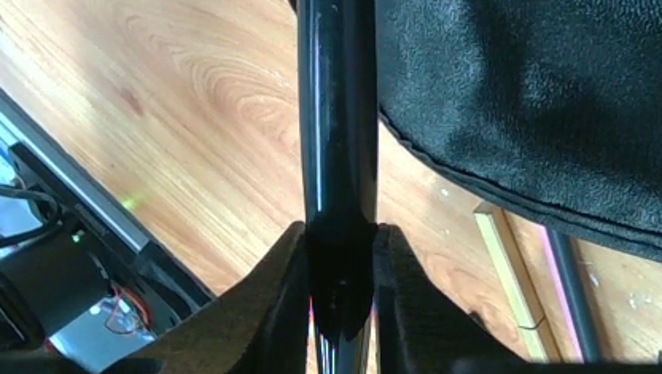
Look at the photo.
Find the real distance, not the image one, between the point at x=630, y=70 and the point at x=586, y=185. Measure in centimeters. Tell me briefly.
Around 2.9 cm, point to point.
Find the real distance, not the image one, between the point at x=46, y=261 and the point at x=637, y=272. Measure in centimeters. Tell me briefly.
Around 39.8 cm, point to point.
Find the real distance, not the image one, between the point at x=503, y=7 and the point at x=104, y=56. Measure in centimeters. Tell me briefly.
Around 23.3 cm, point to point.
